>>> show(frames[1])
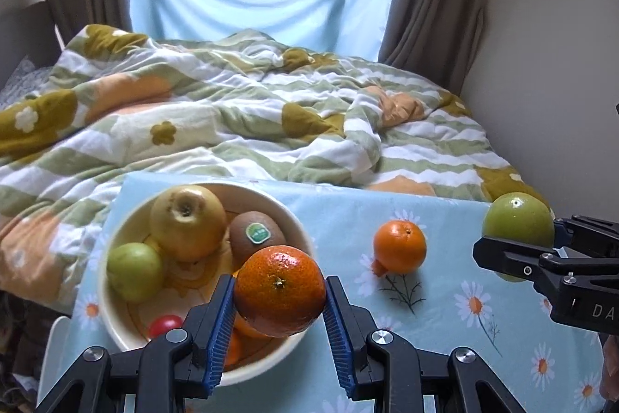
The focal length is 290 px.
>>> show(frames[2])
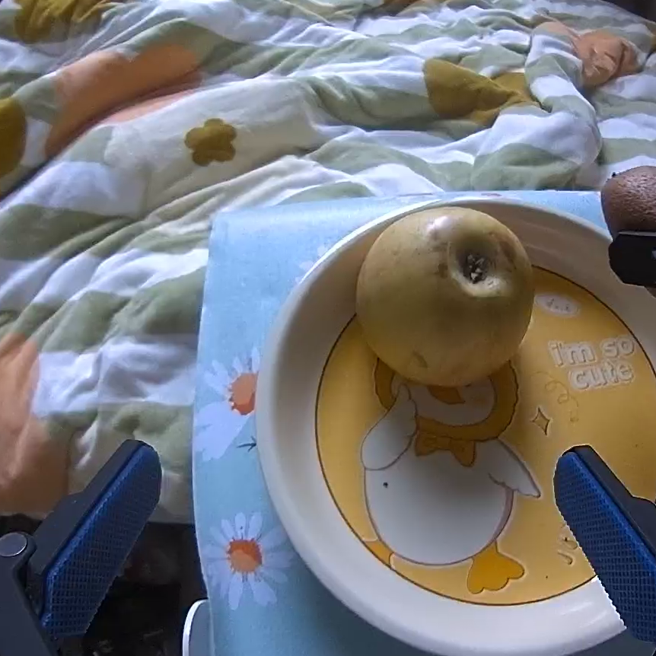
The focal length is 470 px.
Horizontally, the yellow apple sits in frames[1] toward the left.
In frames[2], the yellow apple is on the right.
